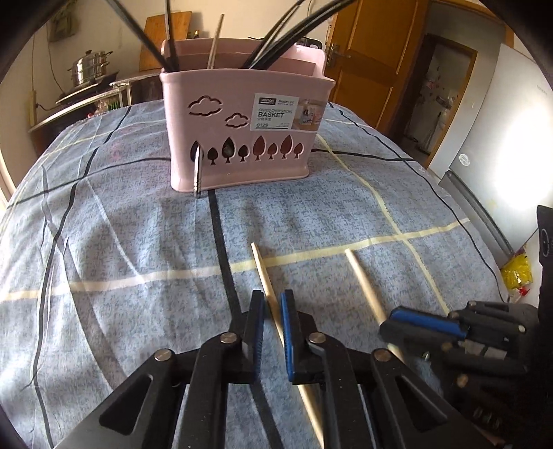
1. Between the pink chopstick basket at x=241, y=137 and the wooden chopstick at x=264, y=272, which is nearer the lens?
The wooden chopstick sits closer.
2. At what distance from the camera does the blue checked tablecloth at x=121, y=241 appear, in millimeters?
132mm.
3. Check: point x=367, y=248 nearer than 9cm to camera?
no
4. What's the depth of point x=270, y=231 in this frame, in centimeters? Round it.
Depth: 16cm.
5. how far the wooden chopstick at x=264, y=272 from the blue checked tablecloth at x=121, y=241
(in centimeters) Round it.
roughly 11cm
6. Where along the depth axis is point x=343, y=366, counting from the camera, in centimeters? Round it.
Estimated at 6cm.
